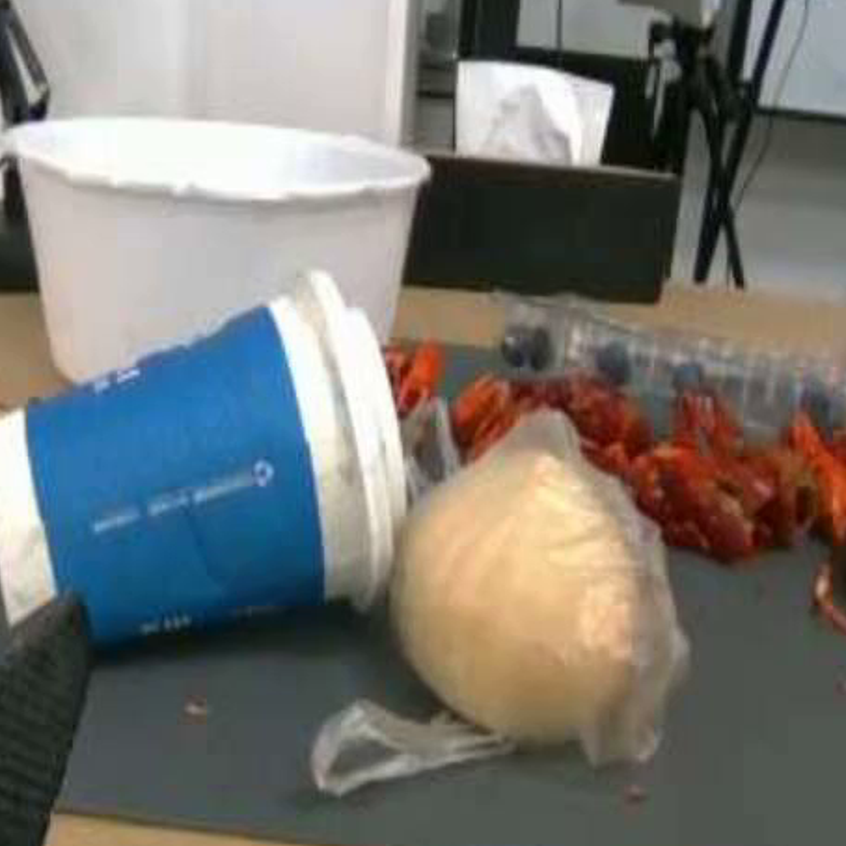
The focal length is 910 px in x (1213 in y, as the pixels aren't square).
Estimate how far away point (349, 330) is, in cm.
28.4
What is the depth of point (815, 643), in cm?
33.2
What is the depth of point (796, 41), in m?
2.370
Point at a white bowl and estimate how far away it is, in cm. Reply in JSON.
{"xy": [172, 224], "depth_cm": 40.5}
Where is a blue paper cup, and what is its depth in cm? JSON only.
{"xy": [215, 479], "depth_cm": 27.4}
